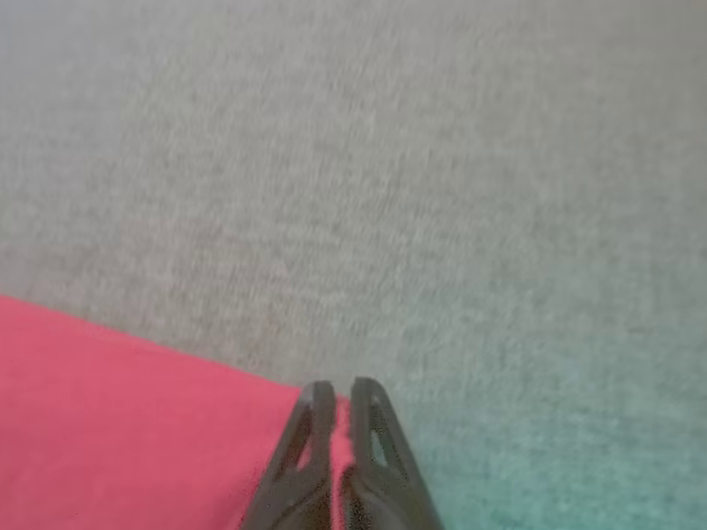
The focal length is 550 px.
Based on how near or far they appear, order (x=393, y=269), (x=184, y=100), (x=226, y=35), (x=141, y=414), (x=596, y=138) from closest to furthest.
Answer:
(x=141, y=414) → (x=393, y=269) → (x=596, y=138) → (x=184, y=100) → (x=226, y=35)

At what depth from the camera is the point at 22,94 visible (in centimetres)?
18.0

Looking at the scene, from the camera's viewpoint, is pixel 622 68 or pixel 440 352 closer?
pixel 440 352

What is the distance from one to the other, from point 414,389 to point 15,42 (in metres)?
0.192

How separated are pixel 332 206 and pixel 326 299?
0.027 meters

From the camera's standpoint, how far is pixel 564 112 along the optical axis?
15.5 cm

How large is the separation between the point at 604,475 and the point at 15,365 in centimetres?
12.2

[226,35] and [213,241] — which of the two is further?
[226,35]

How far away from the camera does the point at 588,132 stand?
0.491 ft

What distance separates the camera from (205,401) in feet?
0.350

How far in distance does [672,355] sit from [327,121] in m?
0.103

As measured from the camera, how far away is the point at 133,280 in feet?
0.424

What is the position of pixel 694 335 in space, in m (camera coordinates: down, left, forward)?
(0.014, -0.069, 0.112)

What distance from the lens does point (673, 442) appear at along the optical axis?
10.0 centimetres

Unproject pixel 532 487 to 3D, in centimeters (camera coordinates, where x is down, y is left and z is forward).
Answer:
(4.0, -3.3, 9.6)

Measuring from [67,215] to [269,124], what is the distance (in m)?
0.059

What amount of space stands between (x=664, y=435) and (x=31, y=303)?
0.139m

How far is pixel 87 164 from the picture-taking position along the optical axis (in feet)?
0.511

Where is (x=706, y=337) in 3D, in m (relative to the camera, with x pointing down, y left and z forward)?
(0.015, -0.071, 0.112)

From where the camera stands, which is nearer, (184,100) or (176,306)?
(176,306)

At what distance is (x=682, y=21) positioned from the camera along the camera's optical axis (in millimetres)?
181

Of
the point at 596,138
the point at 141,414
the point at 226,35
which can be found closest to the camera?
the point at 141,414

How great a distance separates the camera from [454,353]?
0.113 meters
